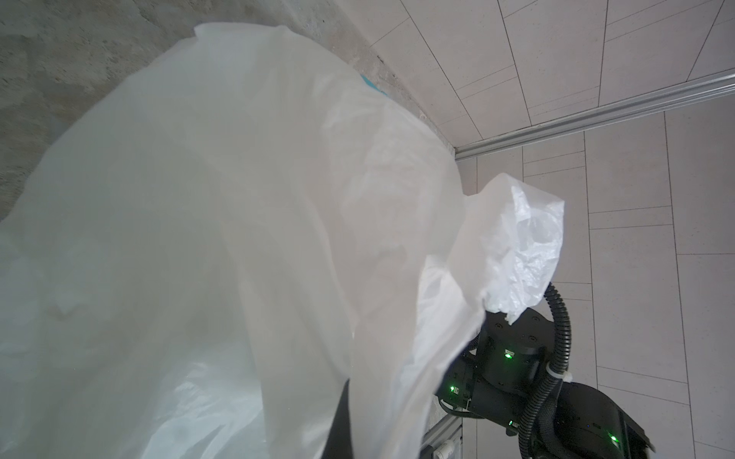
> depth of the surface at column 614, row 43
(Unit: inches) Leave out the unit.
18.5
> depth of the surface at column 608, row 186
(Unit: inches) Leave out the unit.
24.9
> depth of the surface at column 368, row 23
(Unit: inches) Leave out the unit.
18.1
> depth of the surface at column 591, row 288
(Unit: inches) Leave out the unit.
24.9
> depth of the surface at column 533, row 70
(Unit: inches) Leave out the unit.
21.2
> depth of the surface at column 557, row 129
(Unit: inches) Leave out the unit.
26.8
